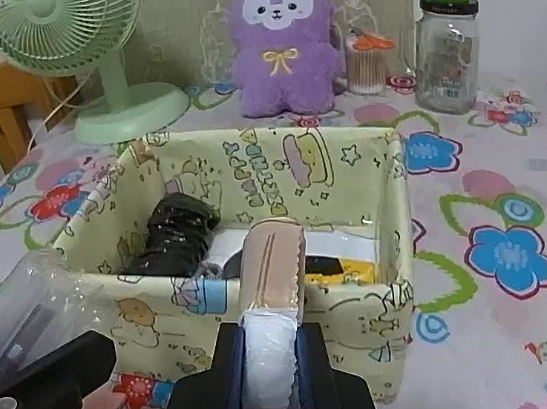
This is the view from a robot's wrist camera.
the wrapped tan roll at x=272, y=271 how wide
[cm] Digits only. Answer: 1.7
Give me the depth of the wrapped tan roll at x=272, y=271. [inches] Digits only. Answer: 5.0
